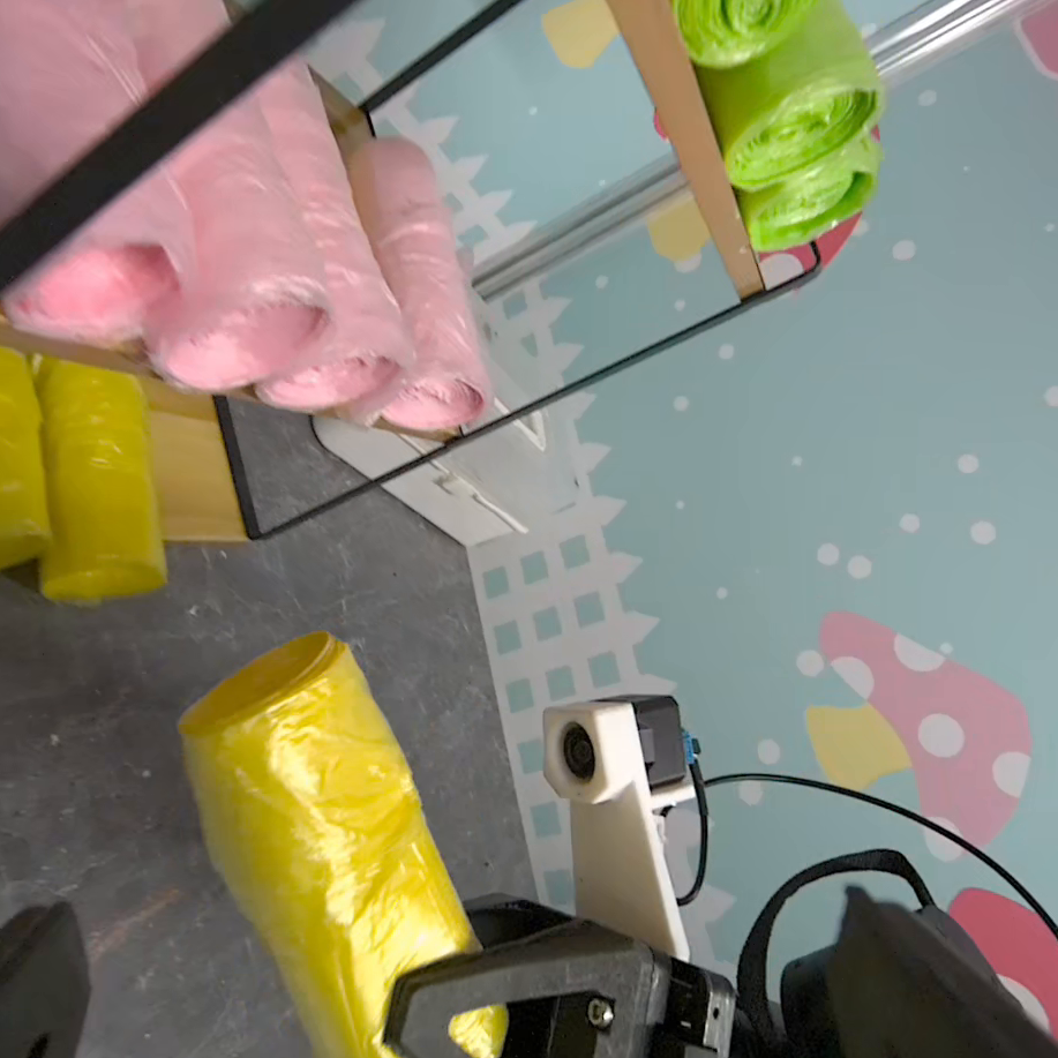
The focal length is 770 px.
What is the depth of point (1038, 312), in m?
0.64
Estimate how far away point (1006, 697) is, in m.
0.60
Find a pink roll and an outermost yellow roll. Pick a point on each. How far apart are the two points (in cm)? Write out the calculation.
Pink roll: pixel (441, 398), depth ~ 35.8 cm
Outermost yellow roll: pixel (302, 782), depth ~ 19.6 cm
Difference across the image ~ 12.0 cm
Depth difference = 35.8 - 19.6 = 16.2 cm
Total distance = sqrt(difference across the image**2 + depth difference**2) = sqrt(12.0**2 + 16.2**2) = 20.2 cm
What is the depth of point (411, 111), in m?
0.71
